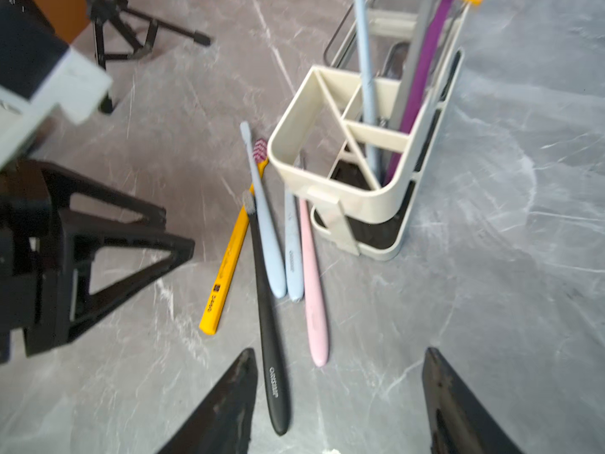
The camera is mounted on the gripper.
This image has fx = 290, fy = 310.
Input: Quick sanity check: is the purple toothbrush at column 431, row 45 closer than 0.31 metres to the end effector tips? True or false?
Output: True.
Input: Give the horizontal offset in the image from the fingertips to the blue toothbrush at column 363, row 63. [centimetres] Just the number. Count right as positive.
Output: 1.2
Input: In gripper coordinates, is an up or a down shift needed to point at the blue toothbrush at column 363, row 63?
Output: up
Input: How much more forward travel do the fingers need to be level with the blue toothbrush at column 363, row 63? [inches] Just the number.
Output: 4.4
